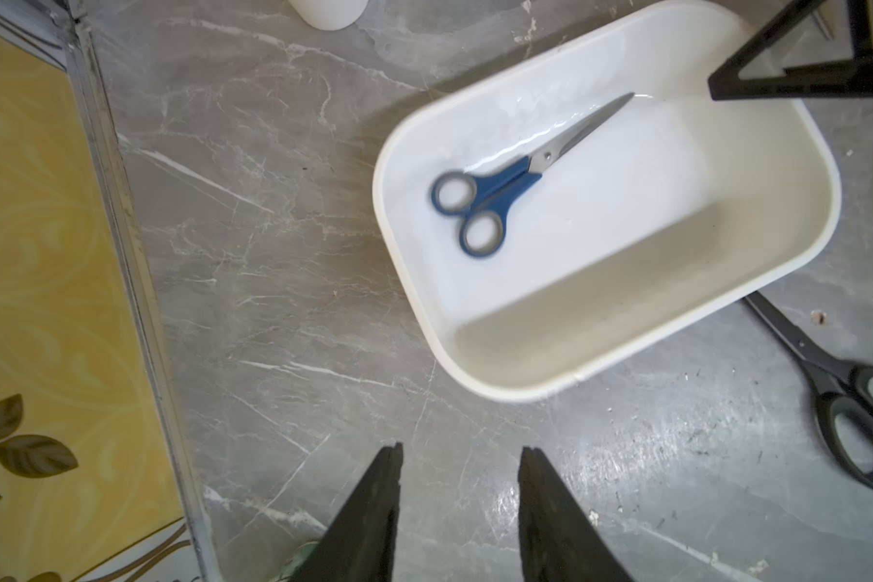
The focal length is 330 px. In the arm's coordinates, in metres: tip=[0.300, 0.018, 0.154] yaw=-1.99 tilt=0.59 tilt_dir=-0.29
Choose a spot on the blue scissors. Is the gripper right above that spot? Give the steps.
Blue scissors: at (470, 197)
Where the gripper would land: (471, 378)
Error right in the picture ≈ 0.000 m
Error up in the picture ≈ 0.129 m
Picture right, in the arm's axes = (cos(yaw), sin(yaw)) = (cos(-1.99), sin(-1.99)) = (-0.407, -0.913)
Picture up, in the arm's axes = (-sin(yaw), cos(yaw)) = (0.913, -0.407)
Move = error right × picture right + error up × picture up = 0.000 × (-0.407, -0.913) + 0.129 × (0.913, -0.407) = (0.118, -0.053) m
Goal = tip + move = (0.300, 0.018) + (0.118, -0.053) = (0.418, -0.035) m
Length of the move = √(0.118² + (-0.053)²) = 0.129 m
Lined up (within 0.02 m)? 0.129 ≥ 0.02, so no
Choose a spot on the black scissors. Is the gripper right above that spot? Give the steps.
Black scissors: at (839, 379)
Where the gripper would land: (471, 378)
Error right in the picture ≈ 0.251 m
Error up in the picture ≈ 0.002 m
Picture right, in the arm's axes = (cos(yaw), sin(yaw)) = (cos(-1.99), sin(-1.99)) = (-0.407, -0.913)
Picture up, in the arm's axes = (-sin(yaw), cos(yaw)) = (0.913, -0.407)
Move = error right × picture right + error up × picture up = 0.251 × (-0.407, -0.913) + 0.002 × (0.913, -0.407) = (-0.100, -0.230) m
Goal = tip + move = (0.300, 0.018) + (-0.100, -0.230) = (0.200, -0.212) m
Length of the move = √((-0.100)² + (-0.230)²) = 0.251 m
Lined up (within 0.02 m)? 0.251 ≥ 0.02, so no
